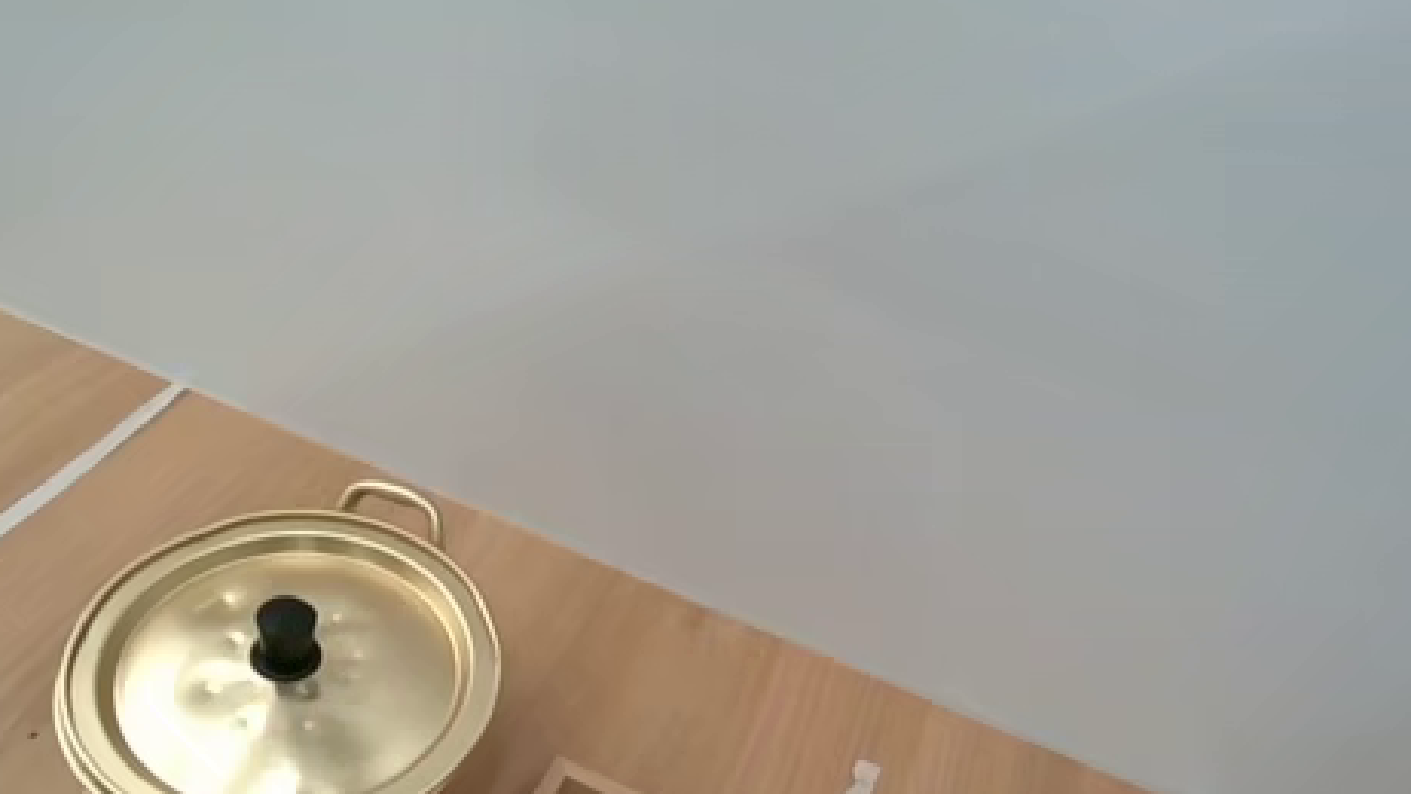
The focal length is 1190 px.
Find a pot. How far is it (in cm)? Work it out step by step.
Pixel: (282, 713)
Edge pixels: (67, 762), (499, 649)
Span in pixels = sqrt((499 - 67)^2 + (762 - 649)^2) = 447 px
Actual span ≈ 16.6 cm
Depth = focal length * actual span / span in pixels = 1190 * 16.6 / 447 = 44.2 cm
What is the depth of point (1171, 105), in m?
0.41
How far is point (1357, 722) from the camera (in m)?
0.53
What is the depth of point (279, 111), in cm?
55.1
